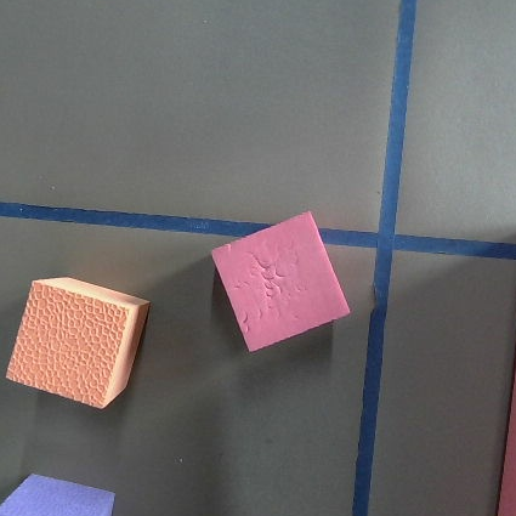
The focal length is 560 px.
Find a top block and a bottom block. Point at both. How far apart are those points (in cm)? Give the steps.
Top block: at (283, 290), depth ≈ 31.1 cm
Bottom block: at (51, 515), depth ≈ 33.6 cm
Gap across the image ≈ 19.2 cm
Depth gap = 33.6 − 31.1 = 2.5 cm
Distance = √(gap across the image² + depth gap²) = √(19.2² + 2.5²) = 19.4 cm
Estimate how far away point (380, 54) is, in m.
0.362
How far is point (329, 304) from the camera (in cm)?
30.9
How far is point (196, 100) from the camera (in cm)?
37.5
